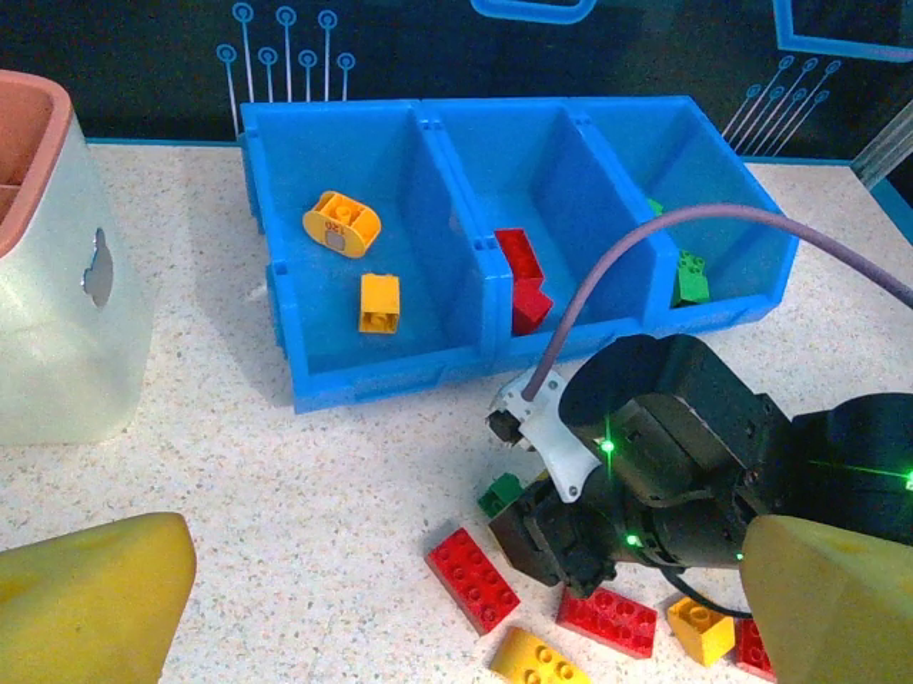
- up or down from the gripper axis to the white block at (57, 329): down
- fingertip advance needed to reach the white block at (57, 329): 18.7 centimetres
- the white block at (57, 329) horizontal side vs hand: left
